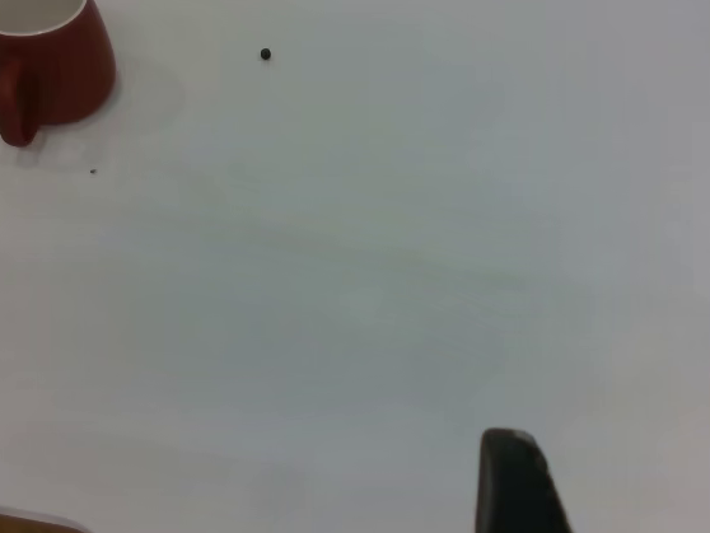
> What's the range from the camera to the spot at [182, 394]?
46.8 centimetres
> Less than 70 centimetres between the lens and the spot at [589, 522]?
yes
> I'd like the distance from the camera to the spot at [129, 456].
44.6 centimetres
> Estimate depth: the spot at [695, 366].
50.0 centimetres
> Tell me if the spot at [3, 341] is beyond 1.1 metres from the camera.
no
